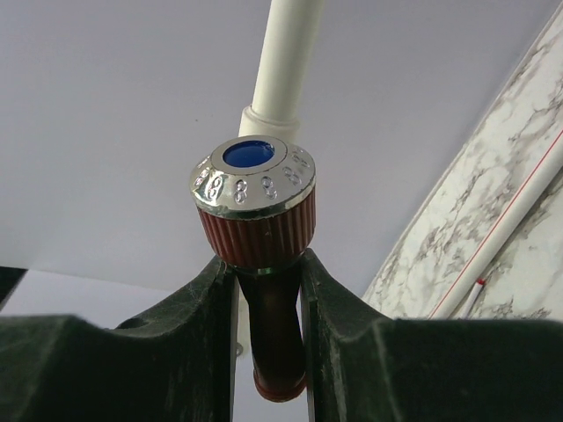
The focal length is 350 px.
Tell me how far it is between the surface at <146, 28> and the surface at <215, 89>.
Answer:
13.2 cm
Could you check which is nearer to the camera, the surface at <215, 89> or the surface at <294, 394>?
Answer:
The surface at <294, 394>
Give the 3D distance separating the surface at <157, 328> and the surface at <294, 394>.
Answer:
6.8 cm
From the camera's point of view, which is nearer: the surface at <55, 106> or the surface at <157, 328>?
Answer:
The surface at <157, 328>
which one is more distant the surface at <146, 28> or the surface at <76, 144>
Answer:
The surface at <76, 144>
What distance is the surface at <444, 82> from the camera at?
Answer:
56.9 cm
